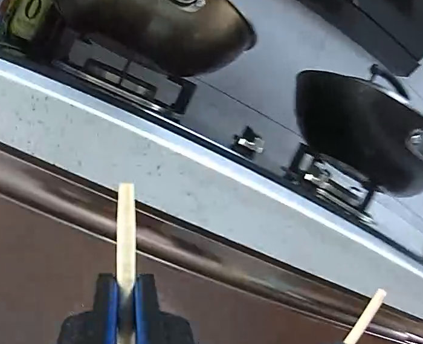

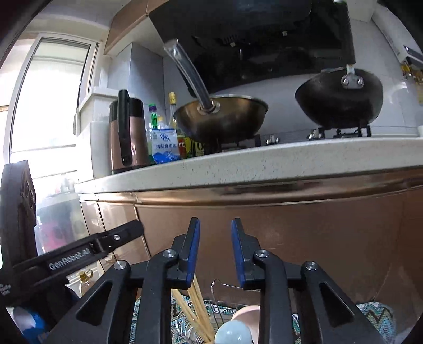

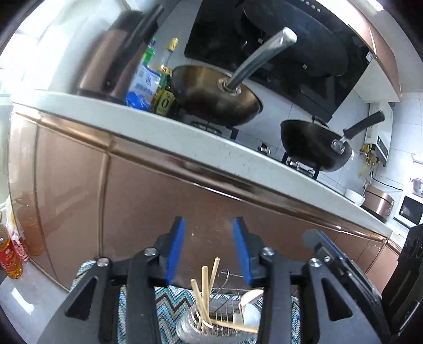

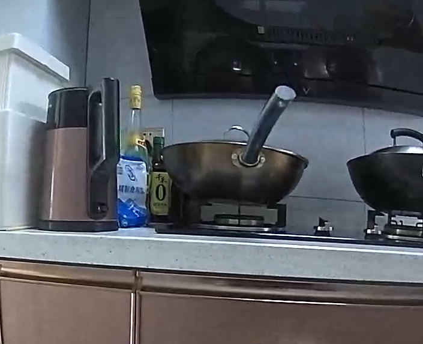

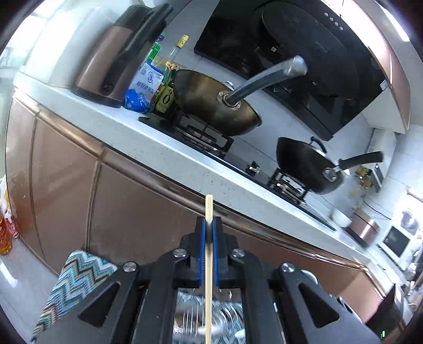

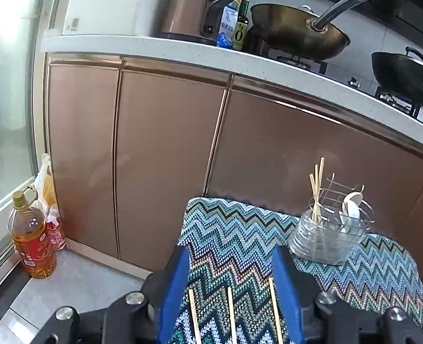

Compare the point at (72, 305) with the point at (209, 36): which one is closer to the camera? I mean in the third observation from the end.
point at (72, 305)
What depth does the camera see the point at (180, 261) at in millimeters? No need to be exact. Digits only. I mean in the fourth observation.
510
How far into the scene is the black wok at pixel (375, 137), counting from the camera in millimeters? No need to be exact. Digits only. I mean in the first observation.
503
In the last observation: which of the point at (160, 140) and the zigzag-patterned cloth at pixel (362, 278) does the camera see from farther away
point at (160, 140)
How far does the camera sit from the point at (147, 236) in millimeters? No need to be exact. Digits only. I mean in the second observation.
365
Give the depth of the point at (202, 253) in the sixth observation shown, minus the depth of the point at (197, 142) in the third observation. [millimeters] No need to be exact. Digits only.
178
